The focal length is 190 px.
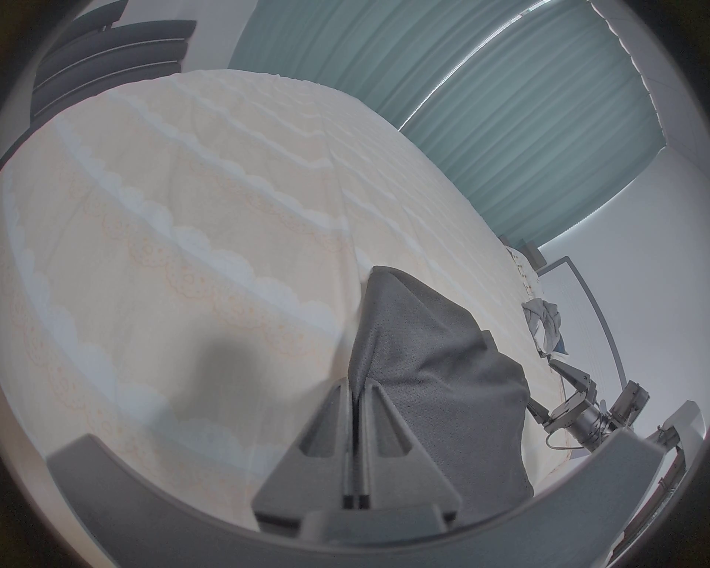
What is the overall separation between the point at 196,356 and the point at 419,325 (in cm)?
13.6

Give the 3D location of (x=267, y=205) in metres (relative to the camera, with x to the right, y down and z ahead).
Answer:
(-0.061, -0.056, 0.122)

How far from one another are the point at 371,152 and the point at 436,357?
0.367m

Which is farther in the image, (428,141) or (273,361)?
(428,141)

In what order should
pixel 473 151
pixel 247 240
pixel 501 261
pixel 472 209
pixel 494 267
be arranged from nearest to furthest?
pixel 247 240 < pixel 494 267 < pixel 501 261 < pixel 472 209 < pixel 473 151

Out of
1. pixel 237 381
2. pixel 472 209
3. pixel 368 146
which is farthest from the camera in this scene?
pixel 472 209

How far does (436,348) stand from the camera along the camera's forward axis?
0.137 metres

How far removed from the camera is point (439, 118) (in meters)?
1.028

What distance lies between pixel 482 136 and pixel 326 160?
1584 millimetres

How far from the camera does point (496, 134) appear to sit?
964 mm

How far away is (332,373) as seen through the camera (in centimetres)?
9.6

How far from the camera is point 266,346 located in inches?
3.28

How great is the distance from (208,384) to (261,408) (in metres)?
0.025

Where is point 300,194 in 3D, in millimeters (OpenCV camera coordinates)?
(-44, -74, 146)

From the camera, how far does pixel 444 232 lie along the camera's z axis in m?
0.343

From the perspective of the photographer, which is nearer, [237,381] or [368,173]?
[237,381]

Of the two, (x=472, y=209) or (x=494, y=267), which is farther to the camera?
(x=472, y=209)

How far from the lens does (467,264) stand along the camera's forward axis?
343 mm

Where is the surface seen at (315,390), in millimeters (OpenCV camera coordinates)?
(-19, 53, 87)

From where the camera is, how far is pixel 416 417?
10.3cm

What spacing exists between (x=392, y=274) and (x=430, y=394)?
93 millimetres

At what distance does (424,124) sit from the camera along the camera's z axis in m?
1.092

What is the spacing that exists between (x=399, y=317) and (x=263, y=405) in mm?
98
